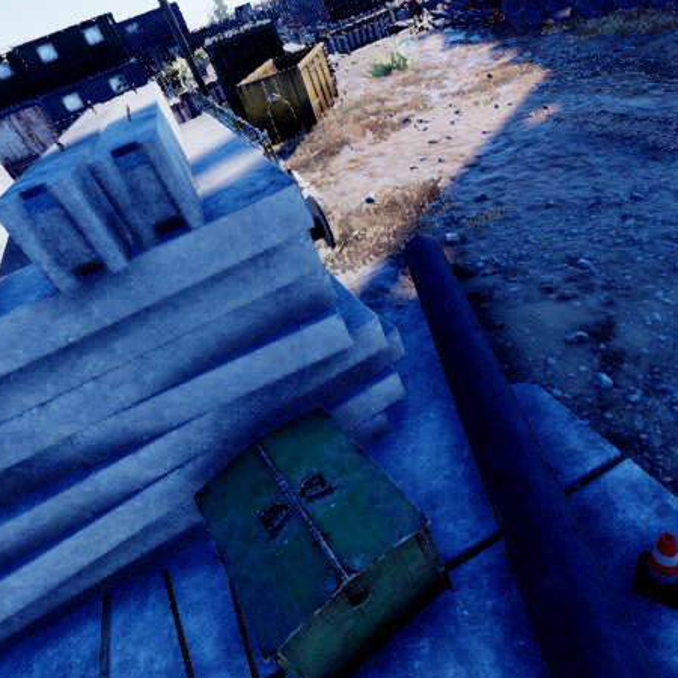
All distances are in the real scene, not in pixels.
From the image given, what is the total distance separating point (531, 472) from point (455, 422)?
45.5 inches

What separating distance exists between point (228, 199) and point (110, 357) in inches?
48.7

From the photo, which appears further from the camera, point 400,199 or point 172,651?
point 400,199

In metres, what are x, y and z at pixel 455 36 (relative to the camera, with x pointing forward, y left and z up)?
(18.68, -4.61, 11.73)

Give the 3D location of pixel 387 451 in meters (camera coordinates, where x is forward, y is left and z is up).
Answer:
(4.20, -0.45, -0.99)

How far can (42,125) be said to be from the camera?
30.1m

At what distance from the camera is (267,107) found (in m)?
13.4

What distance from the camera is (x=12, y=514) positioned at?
3.36 meters

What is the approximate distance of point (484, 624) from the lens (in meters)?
2.90

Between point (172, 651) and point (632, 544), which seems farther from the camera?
point (172, 651)

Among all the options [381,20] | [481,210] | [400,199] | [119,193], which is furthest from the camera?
[381,20]

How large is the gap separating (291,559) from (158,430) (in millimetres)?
1393

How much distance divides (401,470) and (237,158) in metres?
2.84

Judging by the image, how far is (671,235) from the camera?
16.5 feet

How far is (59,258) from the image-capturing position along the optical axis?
2652 mm

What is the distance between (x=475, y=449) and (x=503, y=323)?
1859mm

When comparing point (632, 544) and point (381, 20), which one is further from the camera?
point (381, 20)

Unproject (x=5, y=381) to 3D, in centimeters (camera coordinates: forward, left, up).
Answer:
(299, 195, -26)

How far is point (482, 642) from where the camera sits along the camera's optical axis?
2828 millimetres

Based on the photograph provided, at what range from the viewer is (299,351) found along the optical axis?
3.46 meters

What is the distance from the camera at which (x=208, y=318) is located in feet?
10.5

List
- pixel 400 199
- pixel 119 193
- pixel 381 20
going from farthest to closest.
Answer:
1. pixel 381 20
2. pixel 400 199
3. pixel 119 193

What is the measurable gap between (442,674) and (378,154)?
9813 mm
